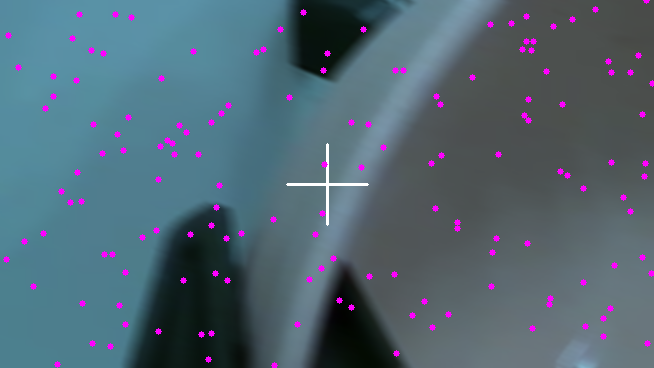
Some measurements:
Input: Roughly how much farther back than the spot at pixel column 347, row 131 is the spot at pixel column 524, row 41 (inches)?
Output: 1.9 inches.
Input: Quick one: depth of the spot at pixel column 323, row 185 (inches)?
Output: 3.5 inches.
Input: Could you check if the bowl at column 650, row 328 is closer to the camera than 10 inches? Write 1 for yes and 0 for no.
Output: 1
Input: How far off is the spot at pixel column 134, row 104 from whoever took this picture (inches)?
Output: 6.6 inches.
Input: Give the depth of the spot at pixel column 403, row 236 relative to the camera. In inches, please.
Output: 5.6 inches.
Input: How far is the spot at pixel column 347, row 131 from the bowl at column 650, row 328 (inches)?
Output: 4.1 inches.
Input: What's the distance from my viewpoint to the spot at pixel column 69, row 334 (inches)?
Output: 6.9 inches.
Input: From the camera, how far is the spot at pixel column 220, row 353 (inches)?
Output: 3.4 inches.
